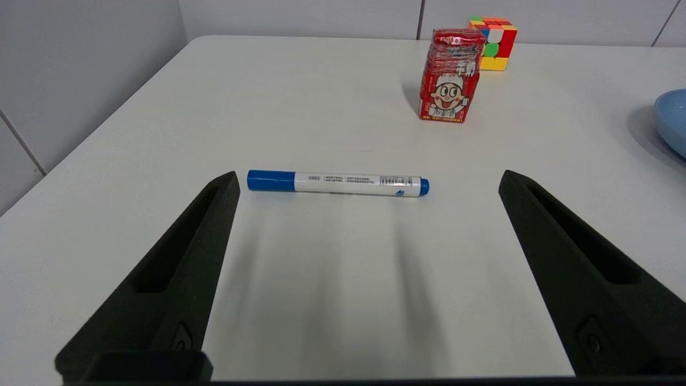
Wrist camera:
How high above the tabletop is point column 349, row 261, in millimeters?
0 millimeters

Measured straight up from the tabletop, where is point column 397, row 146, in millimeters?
0 millimeters

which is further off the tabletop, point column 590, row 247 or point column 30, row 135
Point column 590, row 247

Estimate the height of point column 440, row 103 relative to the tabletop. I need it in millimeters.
21 millimeters

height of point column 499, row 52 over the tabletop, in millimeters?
27 millimeters

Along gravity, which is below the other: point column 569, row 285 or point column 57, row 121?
Point column 57, row 121

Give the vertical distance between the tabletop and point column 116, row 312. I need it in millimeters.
120 millimeters

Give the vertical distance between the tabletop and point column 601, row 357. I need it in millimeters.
110 millimeters

